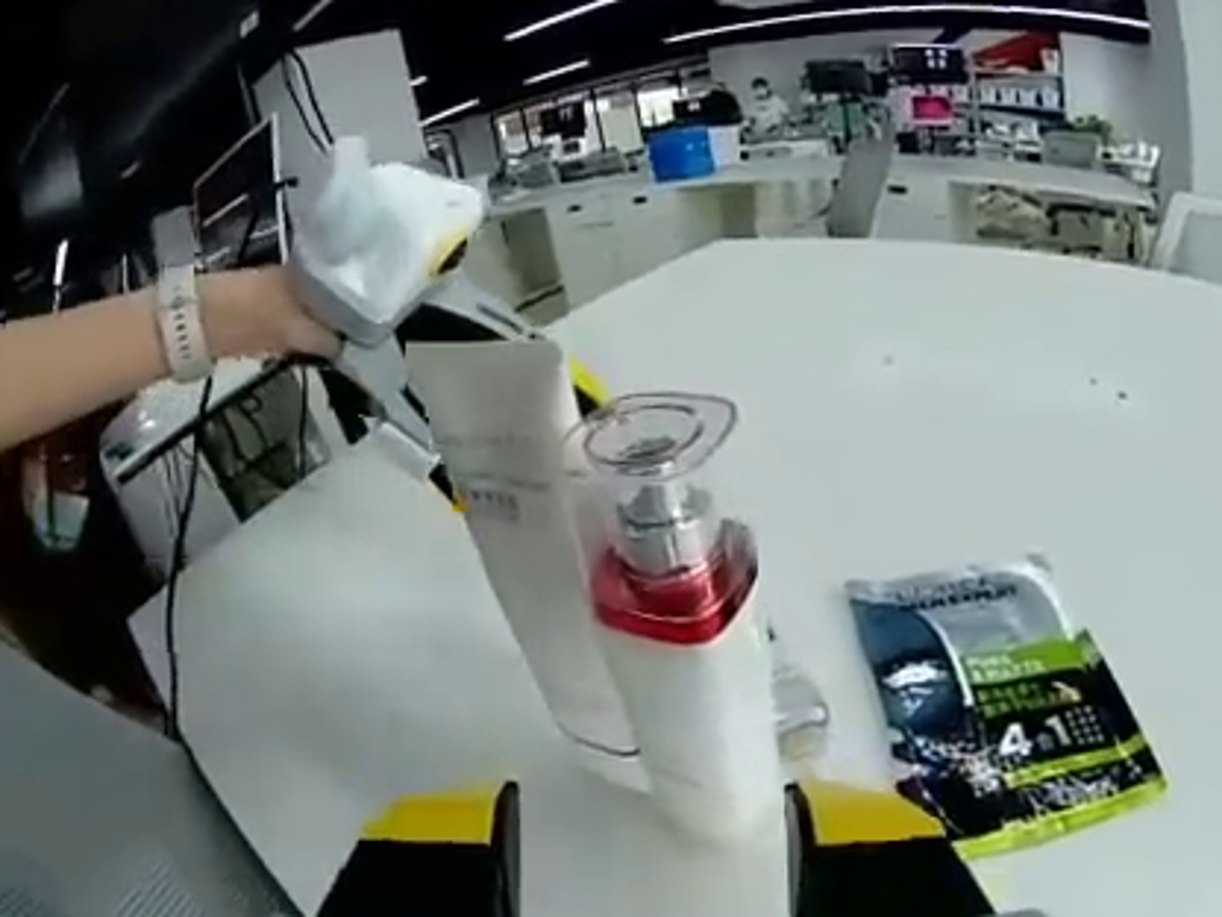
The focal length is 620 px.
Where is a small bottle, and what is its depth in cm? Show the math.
Location: (674, 562)
Edges: (598, 628), (755, 606)
Span in the image = sqrt((755 - 598)**2 + (628 - 606)**2) = 159 px
Real span ~ 4.0 cm
Depth = focal length * real span / span in the image = 620 * 4.0 / 159 = 15.6 cm
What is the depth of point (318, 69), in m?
3.030
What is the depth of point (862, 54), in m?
4.198
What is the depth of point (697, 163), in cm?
250.7
